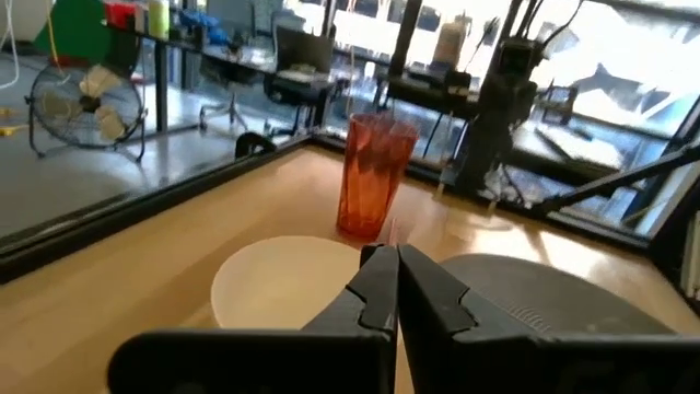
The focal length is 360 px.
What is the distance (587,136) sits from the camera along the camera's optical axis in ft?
4.357

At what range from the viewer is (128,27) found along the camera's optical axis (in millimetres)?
2285

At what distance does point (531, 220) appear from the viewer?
2.307ft

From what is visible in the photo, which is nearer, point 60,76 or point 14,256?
point 14,256

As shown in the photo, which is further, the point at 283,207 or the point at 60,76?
the point at 60,76

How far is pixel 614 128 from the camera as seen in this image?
3077mm

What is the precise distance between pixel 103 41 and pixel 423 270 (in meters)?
4.355

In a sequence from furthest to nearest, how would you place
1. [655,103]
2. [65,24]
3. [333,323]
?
[65,24], [655,103], [333,323]

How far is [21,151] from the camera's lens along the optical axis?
2.222 metres

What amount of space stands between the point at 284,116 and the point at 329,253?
11.078ft

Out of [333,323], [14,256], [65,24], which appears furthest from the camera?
[65,24]

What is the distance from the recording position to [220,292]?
28.7 centimetres

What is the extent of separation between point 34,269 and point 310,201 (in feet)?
1.108

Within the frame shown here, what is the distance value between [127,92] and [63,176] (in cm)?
78.5

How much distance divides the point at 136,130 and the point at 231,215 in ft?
9.002

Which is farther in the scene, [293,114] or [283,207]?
[293,114]

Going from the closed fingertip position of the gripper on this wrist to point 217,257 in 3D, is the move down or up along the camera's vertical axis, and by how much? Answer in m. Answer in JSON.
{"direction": "down", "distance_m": 0.045}

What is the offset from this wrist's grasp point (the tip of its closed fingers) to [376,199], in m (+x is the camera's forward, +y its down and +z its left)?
(0.362, -0.019, -0.021)

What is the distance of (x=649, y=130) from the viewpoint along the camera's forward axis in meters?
2.970

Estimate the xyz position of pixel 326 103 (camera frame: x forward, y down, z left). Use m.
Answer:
(2.365, -0.643, 0.179)

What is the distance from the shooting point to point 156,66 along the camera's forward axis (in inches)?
107.56

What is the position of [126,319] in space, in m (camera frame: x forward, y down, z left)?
(0.296, 0.101, 0.191)

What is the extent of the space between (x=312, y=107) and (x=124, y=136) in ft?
4.329

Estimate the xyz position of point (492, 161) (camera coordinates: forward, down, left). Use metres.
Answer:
(0.694, -0.075, -0.274)

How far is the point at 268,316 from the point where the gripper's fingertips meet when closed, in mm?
254

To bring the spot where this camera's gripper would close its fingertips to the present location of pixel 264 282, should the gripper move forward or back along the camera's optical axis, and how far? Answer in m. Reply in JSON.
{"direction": "forward", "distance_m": 0.246}

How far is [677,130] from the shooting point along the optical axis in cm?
287.7
